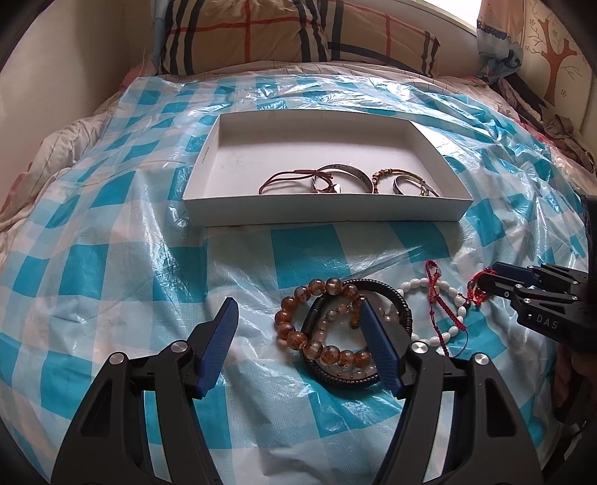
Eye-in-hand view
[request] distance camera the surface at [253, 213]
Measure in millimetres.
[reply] 191 mm
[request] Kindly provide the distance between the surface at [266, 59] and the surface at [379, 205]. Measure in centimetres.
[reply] 78.3 cm
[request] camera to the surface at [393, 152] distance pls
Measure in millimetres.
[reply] 291 mm
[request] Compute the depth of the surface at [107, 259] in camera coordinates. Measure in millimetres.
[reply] 160 mm
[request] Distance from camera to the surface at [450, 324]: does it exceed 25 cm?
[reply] No
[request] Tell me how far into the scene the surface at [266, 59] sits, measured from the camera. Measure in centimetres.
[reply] 62.6 cm
